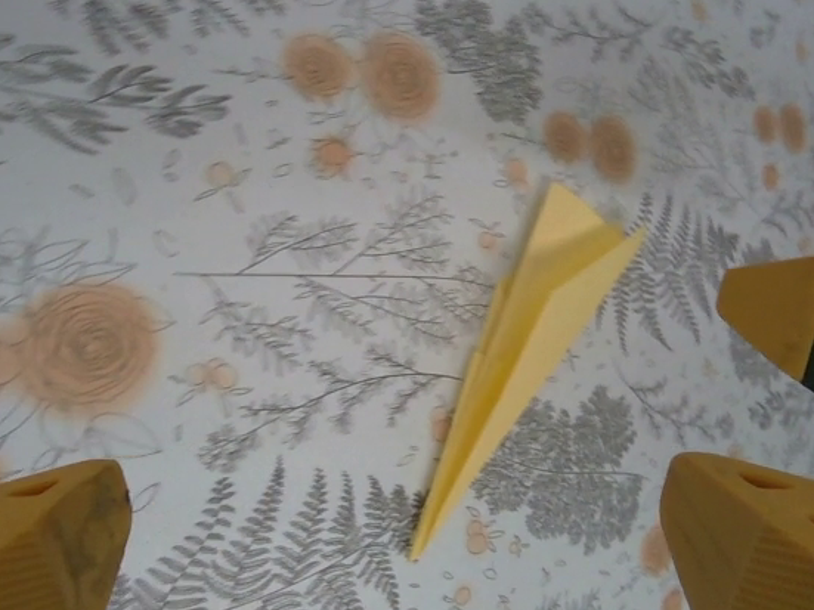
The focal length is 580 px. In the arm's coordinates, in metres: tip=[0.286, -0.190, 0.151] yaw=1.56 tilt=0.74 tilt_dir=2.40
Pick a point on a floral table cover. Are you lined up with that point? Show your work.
Floral table cover: at (238, 157)
Going straight down, the gripper lands at: (196, 393)
Gap right in the image ≈ 0.015 m
Gap up in the image ≈ 0.091 m
Image right, in the arm's axes = (cos(yaw), sin(yaw)) = (cos(1.56), sin(1.56)) = (0.011, 1.000)
Image up, in the arm's axes = (-sin(yaw), cos(yaw)) = (-1.000, 0.011)
Move = gap right × image right + gap up × image up = 0.015 × (0.011, 1.000) + 0.091 × (-1.000, 0.011) = (-0.091, 0.016) m
Goal = tip + move = (0.286, -0.190) + (-0.091, 0.016) = (0.195, -0.174) m
Length of the move = √((-0.091)² + 0.016²) = 0.092 m
Lined up (within 0.02 m)? 0.092 ≥ 0.02, so no
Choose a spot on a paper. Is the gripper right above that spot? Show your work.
Paper: at (573, 257)
Going straight down, the gripper lands at: (196, 393)
Gap right in the image ≈ 0.190 m
Gap up in the image ≈ 0.058 m
Image right, in the arm's axes = (cos(yaw), sin(yaw)) = (cos(1.56), sin(1.56)) = (0.011, 1.000)
Image up, in the arm's axes = (-sin(yaw), cos(yaw)) = (-1.000, 0.011)
Move = gap right × image right + gap up × image up = 0.190 × (0.011, 1.000) + 0.058 × (-1.000, 0.011) = (-0.056, 0.191) m
Goal = tip + move = (0.286, -0.190) + (-0.056, 0.191) = (0.230, 0.001) m
Length of the move = √((-0.056)² + 0.191²) = 0.199 m
Lined up (within 0.02 m)? 0.199 ≥ 0.02, so no
